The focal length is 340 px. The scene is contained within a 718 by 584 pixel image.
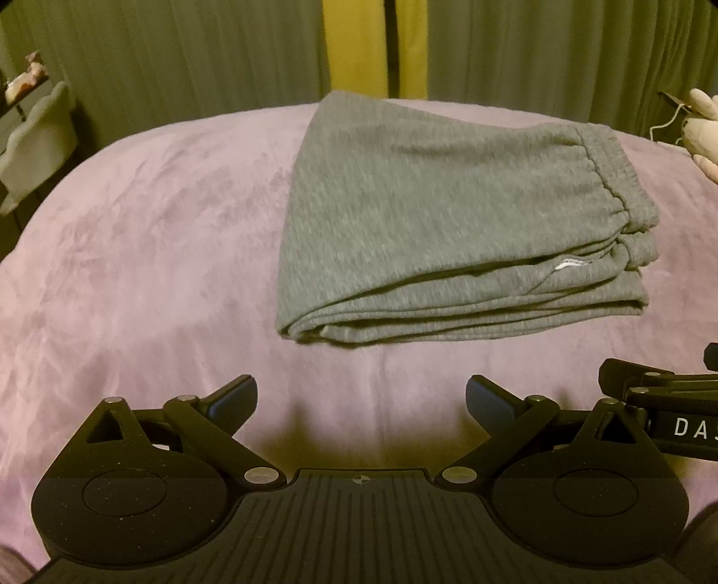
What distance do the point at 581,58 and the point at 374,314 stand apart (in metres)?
1.265

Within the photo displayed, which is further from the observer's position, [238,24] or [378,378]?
[238,24]

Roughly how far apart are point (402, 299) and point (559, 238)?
12.1cm

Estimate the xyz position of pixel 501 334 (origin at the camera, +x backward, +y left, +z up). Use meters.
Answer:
(-0.230, -0.104, -0.027)

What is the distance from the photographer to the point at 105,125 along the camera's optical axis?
99.2 cm

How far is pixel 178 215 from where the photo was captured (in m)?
0.314

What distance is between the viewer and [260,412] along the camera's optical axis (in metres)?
0.202

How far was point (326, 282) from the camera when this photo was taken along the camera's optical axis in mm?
209

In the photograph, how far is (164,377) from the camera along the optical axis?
0.213 meters

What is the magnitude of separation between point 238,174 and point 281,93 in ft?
2.871

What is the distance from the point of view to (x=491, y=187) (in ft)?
0.859

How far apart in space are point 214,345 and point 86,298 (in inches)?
7.08

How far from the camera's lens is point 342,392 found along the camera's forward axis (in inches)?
8.29

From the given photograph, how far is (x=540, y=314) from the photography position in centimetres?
22.4

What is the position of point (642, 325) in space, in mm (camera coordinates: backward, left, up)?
(-219, -255, -25)

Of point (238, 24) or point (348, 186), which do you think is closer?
point (348, 186)

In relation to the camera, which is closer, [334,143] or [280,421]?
[280,421]

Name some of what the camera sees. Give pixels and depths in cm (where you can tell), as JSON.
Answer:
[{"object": "purple blanket", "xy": [148, 252], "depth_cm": 28.8}, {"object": "plush toy", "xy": [702, 126]}, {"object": "grey pants", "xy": [431, 211], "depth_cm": 24.4}]
